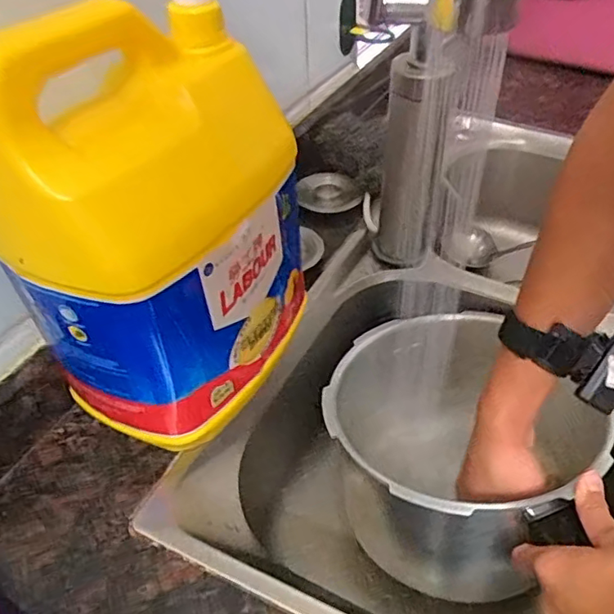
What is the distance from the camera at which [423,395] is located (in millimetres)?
641

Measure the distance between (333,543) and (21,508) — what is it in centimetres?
31.4

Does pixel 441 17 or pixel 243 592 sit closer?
pixel 441 17

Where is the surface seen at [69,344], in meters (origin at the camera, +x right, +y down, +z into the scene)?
(-0.148, 0.024, 0.364)

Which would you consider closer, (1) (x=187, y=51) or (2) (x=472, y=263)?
(1) (x=187, y=51)

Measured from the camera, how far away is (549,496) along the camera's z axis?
1.315ft

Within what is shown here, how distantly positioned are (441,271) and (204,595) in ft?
1.37

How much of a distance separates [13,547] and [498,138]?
0.77 meters

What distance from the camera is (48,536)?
1.330ft

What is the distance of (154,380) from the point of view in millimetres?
360

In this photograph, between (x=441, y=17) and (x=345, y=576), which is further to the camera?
(x=345, y=576)

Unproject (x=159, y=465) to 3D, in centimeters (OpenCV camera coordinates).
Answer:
(-11.3, 12.3, 44.1)

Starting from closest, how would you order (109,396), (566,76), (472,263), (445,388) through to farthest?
(109,396)
(445,388)
(472,263)
(566,76)

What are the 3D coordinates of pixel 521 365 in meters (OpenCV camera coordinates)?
(0.163, 0.044, 0.408)

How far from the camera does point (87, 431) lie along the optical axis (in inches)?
18.51

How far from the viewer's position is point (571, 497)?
39.7 cm

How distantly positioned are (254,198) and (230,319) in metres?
0.08

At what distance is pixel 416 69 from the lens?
482 millimetres

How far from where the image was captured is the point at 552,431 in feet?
1.66

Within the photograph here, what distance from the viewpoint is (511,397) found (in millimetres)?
419

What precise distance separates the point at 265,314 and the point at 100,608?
22.3 centimetres

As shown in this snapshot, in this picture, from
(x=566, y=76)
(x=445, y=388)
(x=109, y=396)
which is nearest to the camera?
(x=109, y=396)

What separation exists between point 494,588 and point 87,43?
0.52 metres
